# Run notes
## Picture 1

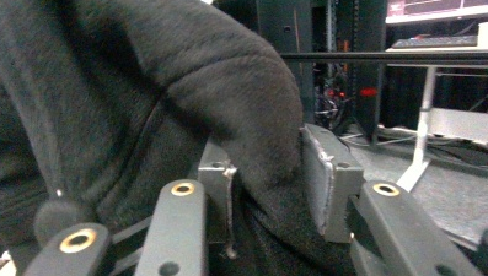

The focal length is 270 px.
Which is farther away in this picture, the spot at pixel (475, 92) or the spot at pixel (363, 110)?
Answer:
spot at pixel (363, 110)
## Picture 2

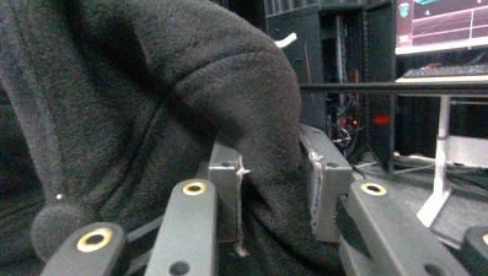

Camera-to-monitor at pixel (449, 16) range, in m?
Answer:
1.19
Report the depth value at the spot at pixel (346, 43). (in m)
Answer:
1.87
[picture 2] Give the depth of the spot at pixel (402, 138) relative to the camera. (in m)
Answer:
1.91
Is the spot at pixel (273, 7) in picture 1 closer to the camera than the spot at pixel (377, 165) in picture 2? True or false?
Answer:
True.
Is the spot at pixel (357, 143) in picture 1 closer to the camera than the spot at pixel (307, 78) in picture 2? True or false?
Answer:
False.
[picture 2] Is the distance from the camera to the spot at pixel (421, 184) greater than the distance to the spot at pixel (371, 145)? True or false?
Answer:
False.
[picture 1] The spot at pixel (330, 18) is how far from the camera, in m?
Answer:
1.83
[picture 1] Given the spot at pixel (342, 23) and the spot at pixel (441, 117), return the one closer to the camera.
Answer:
spot at pixel (441, 117)
